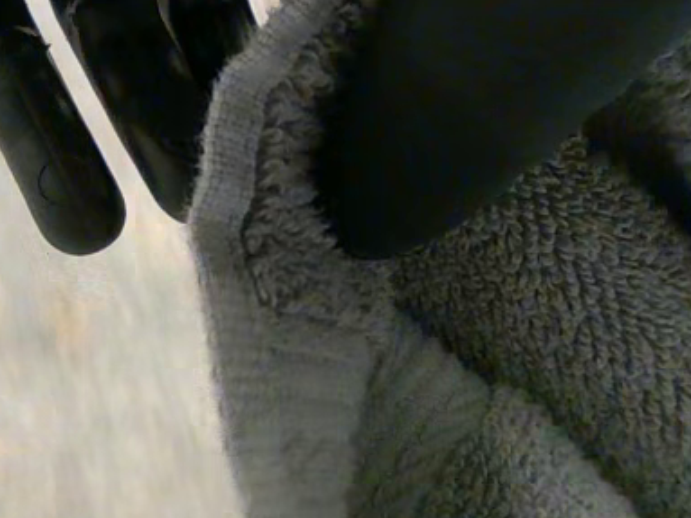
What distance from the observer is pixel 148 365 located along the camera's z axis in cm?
56.7

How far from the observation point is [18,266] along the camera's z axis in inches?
21.43

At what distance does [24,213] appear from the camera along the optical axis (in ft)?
1.807

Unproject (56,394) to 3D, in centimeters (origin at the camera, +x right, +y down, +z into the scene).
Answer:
(-22.7, 10.6, 54.2)

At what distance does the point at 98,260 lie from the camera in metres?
0.565

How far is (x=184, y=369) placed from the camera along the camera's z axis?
1.889 feet

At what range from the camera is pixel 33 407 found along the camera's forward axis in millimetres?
535

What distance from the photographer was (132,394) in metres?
0.560

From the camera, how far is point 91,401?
549 millimetres

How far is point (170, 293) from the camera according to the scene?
1.902 ft
